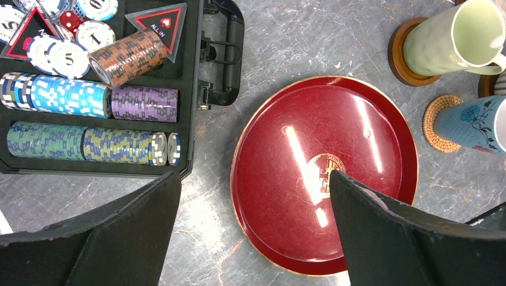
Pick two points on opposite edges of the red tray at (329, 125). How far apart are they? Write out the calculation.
Actual span ≈ 29.9 cm
Edge pixels: (250, 241), (390, 100)
Span in pixels = √((390 - 250)² + (241 - 100)²) = 199 px
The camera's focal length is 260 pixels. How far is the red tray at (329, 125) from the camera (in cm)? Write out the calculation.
Depth = focal length · actual span / span in pixels = 260 · 29.9 / 199 = 39.1 cm
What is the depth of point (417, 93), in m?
0.431
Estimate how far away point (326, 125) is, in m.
0.399
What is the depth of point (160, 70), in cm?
30.9
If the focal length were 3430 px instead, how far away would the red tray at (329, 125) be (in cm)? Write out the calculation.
Depth = focal length · actual span / span in pixels = 3430 · 29.9 / 199 = 515.4 cm
